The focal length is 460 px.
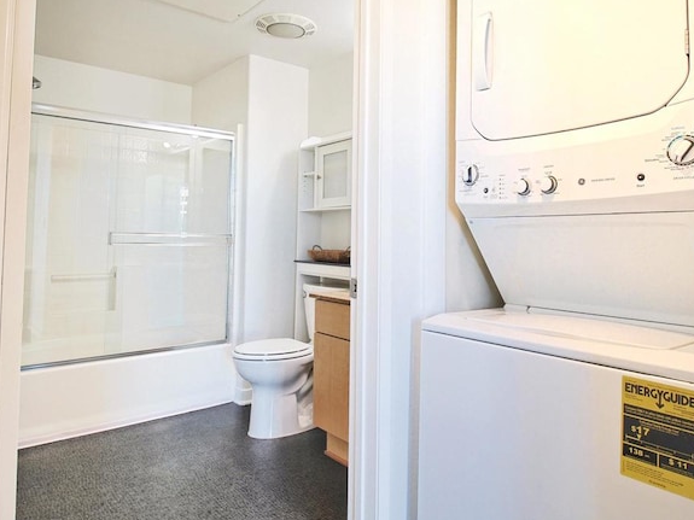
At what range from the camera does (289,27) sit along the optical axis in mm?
2722

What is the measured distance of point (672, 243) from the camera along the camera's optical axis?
1.02m

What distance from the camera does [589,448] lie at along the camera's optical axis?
892mm

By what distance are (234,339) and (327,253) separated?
2.99 ft

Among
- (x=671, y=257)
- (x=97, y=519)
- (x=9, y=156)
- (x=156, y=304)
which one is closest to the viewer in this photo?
(x=9, y=156)

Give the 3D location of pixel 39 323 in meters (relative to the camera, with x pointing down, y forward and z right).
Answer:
(0.40, 2.86, -1.93)

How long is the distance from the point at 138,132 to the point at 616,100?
113 inches

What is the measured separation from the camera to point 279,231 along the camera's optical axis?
3337 millimetres

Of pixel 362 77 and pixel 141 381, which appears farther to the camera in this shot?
pixel 141 381

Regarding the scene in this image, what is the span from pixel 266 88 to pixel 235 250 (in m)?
1.16

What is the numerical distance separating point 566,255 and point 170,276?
110 inches

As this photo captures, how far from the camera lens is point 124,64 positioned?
3.45 m

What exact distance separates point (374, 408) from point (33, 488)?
164 centimetres

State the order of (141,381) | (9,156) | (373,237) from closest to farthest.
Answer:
(9,156)
(373,237)
(141,381)

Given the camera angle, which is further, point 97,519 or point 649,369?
point 97,519

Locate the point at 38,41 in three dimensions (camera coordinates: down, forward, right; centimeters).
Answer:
(-143, 300, -202)

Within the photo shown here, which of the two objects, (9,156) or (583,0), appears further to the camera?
(583,0)

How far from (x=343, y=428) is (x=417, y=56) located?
162cm

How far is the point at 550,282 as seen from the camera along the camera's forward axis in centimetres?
127

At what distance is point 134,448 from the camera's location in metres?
2.35

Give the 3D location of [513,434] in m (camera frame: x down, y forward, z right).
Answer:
(0.38, 1.02, 0.37)

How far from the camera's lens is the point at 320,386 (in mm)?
2285

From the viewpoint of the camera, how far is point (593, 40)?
103 centimetres
